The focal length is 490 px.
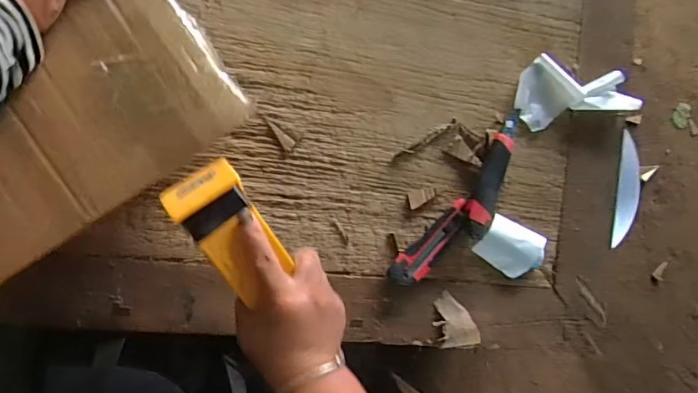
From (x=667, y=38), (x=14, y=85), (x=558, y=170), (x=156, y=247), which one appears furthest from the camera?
(x=667, y=38)

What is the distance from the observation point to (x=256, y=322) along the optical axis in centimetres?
42.3

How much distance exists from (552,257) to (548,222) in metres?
0.05

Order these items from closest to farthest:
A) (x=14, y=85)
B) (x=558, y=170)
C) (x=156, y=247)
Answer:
(x=14, y=85)
(x=156, y=247)
(x=558, y=170)

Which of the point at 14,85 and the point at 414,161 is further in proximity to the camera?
the point at 414,161

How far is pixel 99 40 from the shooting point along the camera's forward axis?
0.40 metres

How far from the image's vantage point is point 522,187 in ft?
2.12

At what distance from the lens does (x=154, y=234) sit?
1.896ft

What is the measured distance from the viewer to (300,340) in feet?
1.34

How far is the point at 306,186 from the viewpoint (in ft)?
1.99

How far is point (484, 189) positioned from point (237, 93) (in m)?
0.35

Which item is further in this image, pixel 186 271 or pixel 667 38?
pixel 667 38

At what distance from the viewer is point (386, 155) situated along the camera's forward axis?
2.028 ft

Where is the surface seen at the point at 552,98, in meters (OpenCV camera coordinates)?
(0.264, -0.127, 0.631)

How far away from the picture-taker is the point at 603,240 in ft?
2.17

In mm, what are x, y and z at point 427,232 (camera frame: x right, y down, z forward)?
(101, 46, 631)

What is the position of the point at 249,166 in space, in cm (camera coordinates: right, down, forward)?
(-12.1, -3.6, 59.0)

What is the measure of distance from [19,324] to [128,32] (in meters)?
0.35

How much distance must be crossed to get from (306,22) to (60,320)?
1.476ft

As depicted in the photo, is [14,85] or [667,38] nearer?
[14,85]

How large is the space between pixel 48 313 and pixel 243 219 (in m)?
0.30

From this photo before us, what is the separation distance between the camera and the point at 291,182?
60.3cm

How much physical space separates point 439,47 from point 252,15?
23.7cm
